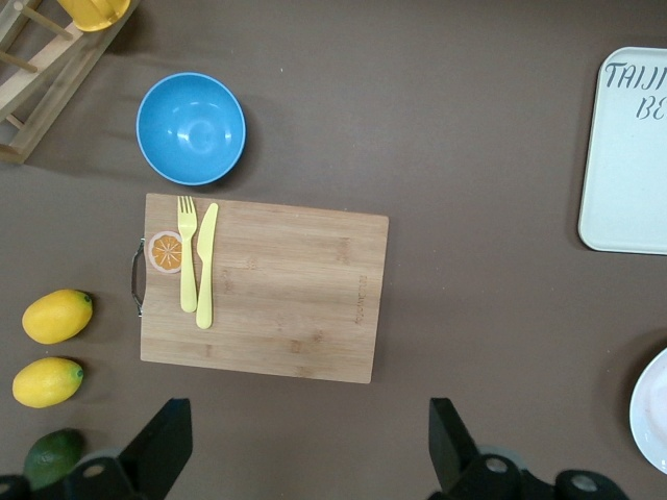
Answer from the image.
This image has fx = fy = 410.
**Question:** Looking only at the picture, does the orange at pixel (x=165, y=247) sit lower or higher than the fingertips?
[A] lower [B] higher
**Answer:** B

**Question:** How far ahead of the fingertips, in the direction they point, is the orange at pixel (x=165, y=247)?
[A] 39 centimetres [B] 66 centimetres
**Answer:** A

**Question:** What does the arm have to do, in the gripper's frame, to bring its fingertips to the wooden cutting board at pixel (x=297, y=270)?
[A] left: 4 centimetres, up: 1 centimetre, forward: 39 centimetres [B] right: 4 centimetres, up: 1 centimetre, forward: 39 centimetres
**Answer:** A

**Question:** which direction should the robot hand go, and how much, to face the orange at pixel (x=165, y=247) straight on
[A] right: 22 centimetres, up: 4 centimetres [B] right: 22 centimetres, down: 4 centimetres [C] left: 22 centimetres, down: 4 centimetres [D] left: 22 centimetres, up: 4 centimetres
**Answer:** D

